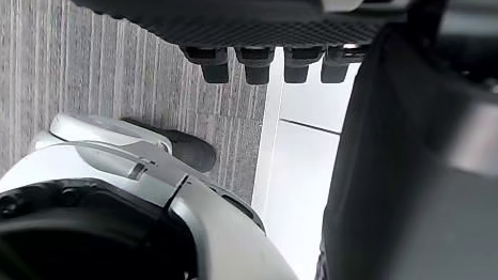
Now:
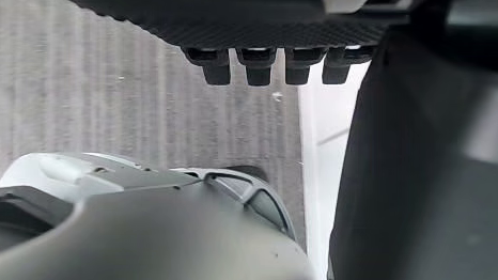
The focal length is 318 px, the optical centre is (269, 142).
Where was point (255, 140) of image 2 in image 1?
[217, 91]
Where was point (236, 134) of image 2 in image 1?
[198, 82]
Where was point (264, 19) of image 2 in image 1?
on the gripper
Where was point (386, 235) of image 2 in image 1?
on the gripper
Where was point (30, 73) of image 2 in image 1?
out of view
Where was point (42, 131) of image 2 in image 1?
out of view
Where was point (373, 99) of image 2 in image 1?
on the gripper
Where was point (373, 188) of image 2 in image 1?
on the gripper
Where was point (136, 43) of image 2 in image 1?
out of view
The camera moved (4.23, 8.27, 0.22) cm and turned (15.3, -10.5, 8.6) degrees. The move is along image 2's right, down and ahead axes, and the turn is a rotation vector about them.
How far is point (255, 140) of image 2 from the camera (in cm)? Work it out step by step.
Same point in image 1: (217, 91)
Lens distortion: small
Corrected for the turn = (217, 91) rotated by (-15.3, 10.5, -8.6) degrees = (275, 180)
Parallax in y = 180 − 140 = 40 px
Pixels from centre = 180 − 142 = 38 px
Depth = (focal length × move down − pixels from centre × move ahead) ÷ parallax = (318 × 8.27 − 38 × 0.22) ÷ 40 = (2629.86 − 8.36) ÷ 40 = 2621.5 ÷ 40 = 65.5 cm
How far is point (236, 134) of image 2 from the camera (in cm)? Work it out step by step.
Same point in image 1: (198, 82)
Lens distortion: small
Corrected for the turn = (198, 82) rotated by (-15.3, 10.5, -8.6) degrees = (256, 175)
Parallax in y = 175 − 134 = 41 px
Pixels from centre = 175 − 142 = 33 px
Depth = (focal length × move down − pixels from centre × move ahead) ÷ parallax = (318 × 8.27 − 33 × 0.22) ÷ 41 = (2629.86 − 7.26) ÷ 41 = 2622.6 ÷ 41 = 64.0 cm
